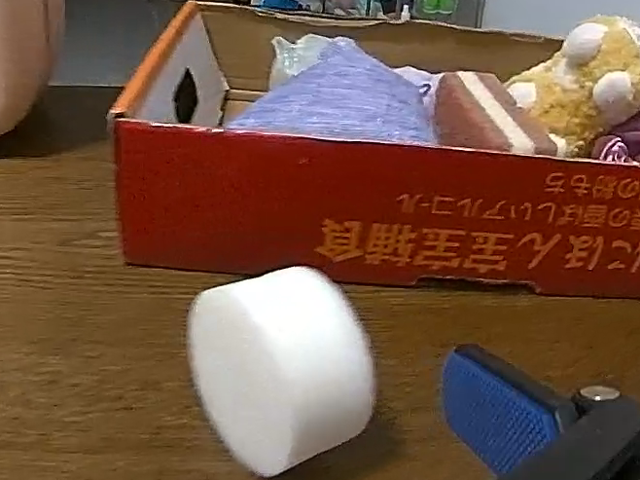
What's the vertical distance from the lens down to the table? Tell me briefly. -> The lens's height over the table is 17.9cm.
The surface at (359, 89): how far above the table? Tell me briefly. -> The surface at (359, 89) is 7.7cm above the table.
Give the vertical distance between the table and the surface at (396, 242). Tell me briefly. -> Relative to the table, the height of the surface at (396, 242) is 2.5cm.
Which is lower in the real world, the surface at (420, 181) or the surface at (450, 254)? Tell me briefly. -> The one that's lower is the surface at (450, 254).
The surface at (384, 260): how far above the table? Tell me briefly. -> Relative to the table, the height of the surface at (384, 260) is 1.6cm.
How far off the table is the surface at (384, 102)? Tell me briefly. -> The surface at (384, 102) is 7.5cm above the table.
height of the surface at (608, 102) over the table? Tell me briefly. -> Measured up from the table, the surface at (608, 102) is at 7.8cm.
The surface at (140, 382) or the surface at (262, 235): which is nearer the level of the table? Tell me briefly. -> The one that's lower is the surface at (140, 382).
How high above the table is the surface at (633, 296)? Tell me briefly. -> Measured up from the table, the surface at (633, 296) is at 0.0cm.
